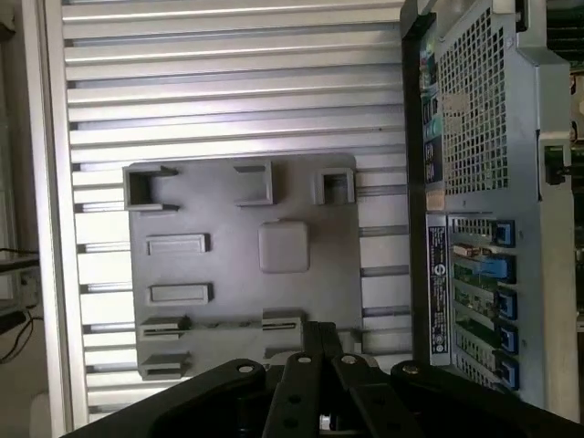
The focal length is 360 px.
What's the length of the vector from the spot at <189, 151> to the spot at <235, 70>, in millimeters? ~90 mm
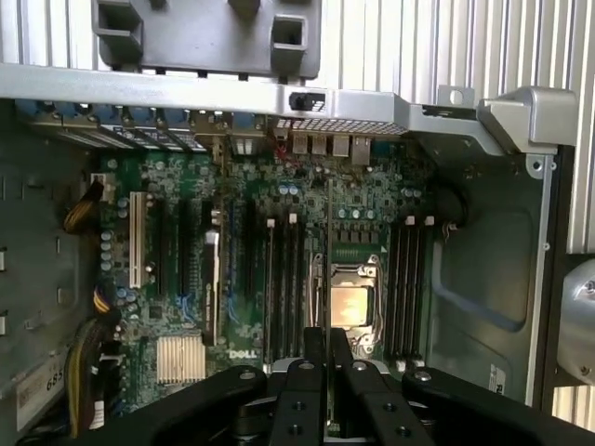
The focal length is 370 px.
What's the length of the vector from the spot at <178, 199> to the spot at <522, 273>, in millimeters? ~281 mm
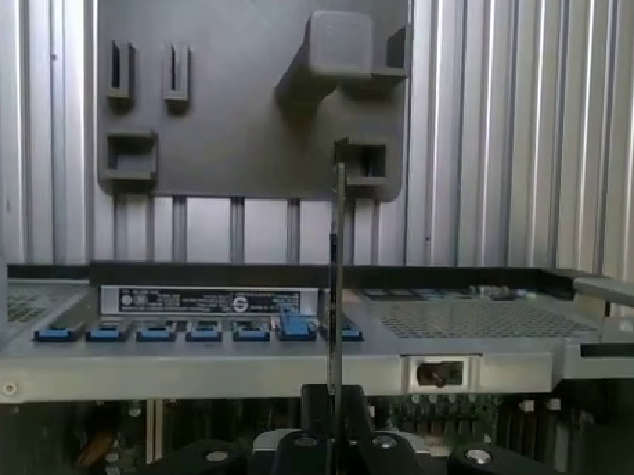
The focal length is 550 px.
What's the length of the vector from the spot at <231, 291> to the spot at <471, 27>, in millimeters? ~253 mm
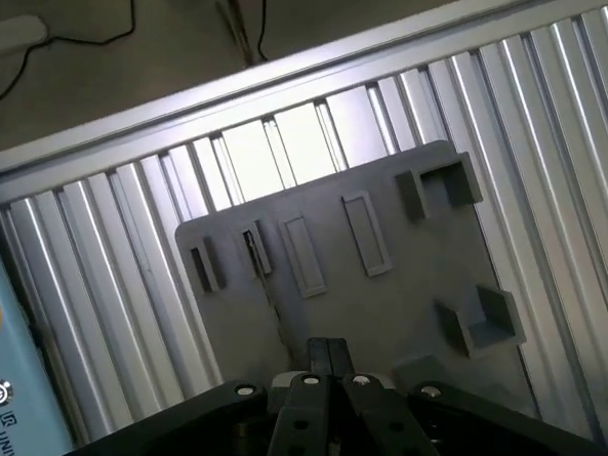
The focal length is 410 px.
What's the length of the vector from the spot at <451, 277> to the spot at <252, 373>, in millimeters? ~157 mm
